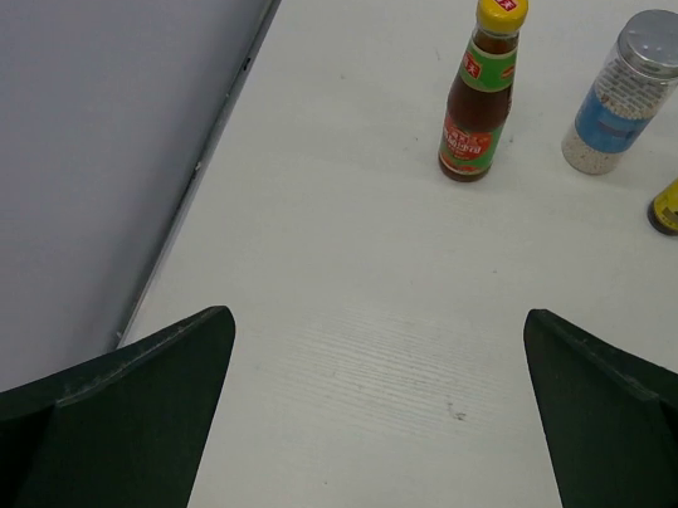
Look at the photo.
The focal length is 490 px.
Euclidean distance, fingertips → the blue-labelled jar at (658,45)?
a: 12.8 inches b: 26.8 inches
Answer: a
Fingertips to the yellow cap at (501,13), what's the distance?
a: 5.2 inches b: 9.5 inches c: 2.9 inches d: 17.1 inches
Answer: b
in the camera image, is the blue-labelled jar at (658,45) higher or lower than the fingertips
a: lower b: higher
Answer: b
